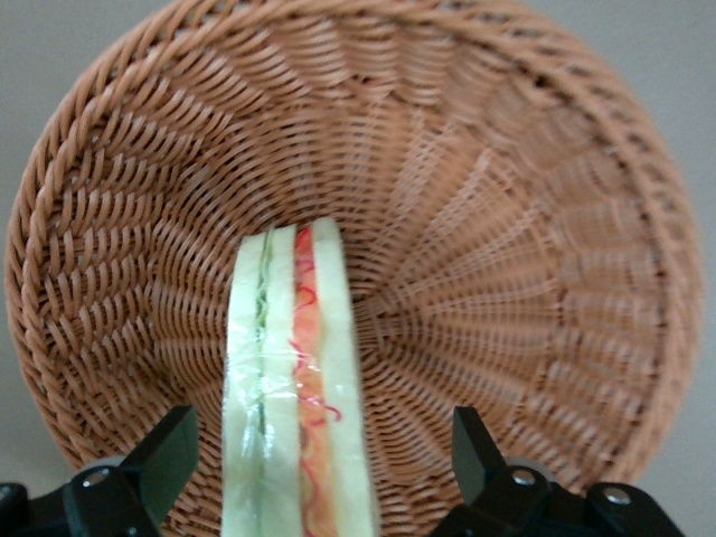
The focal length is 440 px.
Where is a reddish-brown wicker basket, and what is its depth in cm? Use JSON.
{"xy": [503, 224], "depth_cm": 21.0}
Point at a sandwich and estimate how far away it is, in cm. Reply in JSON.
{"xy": [294, 382], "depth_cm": 15.7}
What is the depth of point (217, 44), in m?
0.160
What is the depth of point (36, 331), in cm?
19.0
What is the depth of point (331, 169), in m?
0.208
